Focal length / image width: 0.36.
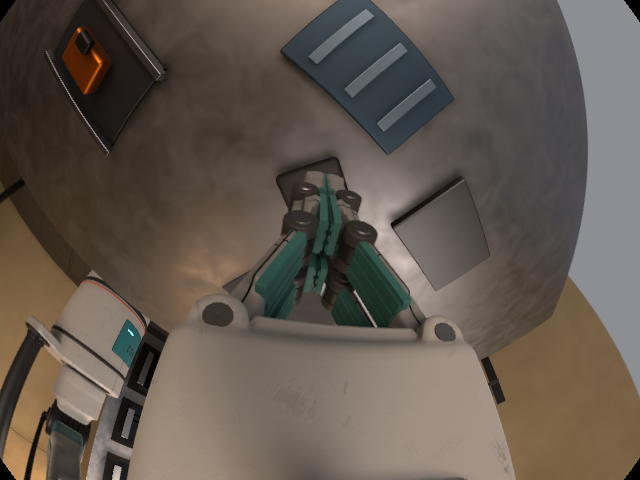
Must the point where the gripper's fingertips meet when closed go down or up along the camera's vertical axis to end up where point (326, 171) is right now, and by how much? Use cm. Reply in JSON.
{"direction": "up", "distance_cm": 5.4}

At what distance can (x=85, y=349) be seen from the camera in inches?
13.09

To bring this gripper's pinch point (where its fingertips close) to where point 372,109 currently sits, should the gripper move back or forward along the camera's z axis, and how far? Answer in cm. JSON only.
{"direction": "forward", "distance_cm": 4.5}

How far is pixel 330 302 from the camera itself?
0.376 feet

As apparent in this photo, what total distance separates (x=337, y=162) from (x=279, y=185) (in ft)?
0.21

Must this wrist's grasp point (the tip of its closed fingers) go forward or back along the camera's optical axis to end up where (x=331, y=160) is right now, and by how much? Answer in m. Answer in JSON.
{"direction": "forward", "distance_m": 0.074}

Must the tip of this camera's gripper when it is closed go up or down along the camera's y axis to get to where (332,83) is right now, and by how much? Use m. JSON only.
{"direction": "up", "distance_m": 0.127}

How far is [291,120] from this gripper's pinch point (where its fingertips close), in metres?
0.12

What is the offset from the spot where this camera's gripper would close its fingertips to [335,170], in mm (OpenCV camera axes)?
(16, -55, 79)

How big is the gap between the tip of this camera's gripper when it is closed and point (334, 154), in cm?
11.1

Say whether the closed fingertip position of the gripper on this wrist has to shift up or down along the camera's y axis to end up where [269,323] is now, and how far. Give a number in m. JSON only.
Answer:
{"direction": "down", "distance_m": 0.036}

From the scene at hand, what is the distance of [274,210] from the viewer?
266 mm

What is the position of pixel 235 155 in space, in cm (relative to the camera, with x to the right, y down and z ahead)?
(-9.0, -9.0, 22.6)

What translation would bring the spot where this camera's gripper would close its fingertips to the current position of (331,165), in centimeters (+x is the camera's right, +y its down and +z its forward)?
(1.2, -5.9, 7.6)

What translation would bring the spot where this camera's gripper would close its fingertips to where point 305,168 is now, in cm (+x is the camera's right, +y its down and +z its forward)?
(-1.4, -5.7, 7.9)

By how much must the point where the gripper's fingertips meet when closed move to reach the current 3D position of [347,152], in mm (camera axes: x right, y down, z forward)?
(29, -75, 80)

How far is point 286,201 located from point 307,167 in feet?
0.14

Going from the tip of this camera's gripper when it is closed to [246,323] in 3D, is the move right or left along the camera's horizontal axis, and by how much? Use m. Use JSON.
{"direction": "left", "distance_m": 0.016}

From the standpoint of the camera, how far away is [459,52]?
6.15 inches
